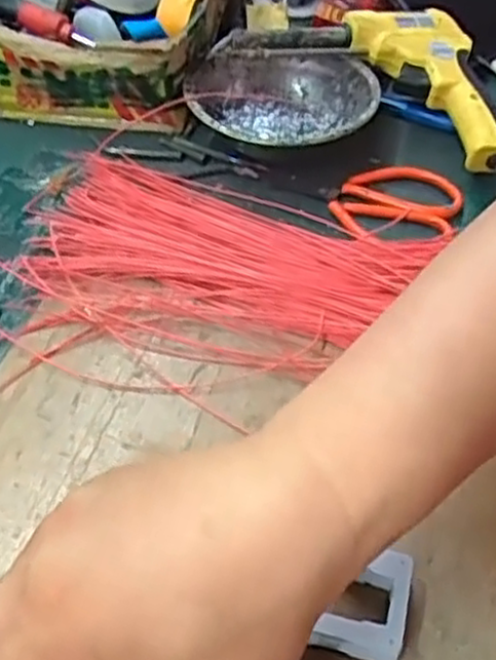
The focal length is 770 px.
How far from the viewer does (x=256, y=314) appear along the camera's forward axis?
0.418 meters

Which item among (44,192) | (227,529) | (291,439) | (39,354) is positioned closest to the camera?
(227,529)

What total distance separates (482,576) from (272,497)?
0.474 feet

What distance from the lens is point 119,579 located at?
210mm

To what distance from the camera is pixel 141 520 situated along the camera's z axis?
22.4cm

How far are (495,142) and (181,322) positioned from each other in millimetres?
233

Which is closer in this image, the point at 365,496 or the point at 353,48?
the point at 365,496

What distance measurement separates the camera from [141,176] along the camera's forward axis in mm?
492

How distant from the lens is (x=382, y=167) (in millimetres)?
500

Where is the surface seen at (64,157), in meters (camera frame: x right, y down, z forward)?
(-0.123, -0.116, 0.516)

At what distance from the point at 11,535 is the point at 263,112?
31.1 cm

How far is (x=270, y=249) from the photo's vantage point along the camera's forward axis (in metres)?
0.443

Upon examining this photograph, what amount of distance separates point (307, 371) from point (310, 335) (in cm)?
2.2

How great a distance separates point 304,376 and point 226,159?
0.181 m

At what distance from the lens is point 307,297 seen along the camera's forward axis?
0.420m

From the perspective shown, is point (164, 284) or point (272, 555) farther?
point (164, 284)

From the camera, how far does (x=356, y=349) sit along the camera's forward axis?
0.263 m

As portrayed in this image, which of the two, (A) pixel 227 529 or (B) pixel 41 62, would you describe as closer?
(A) pixel 227 529

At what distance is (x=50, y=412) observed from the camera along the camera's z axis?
38.1 centimetres

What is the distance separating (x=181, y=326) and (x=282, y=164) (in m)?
0.151

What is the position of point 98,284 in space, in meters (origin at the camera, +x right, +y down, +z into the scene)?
(-0.082, -0.025, 0.426)

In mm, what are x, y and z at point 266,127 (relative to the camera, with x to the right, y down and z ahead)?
(12, -133, 499)

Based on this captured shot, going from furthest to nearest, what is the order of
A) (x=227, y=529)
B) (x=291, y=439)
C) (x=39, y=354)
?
(x=39, y=354) > (x=291, y=439) > (x=227, y=529)
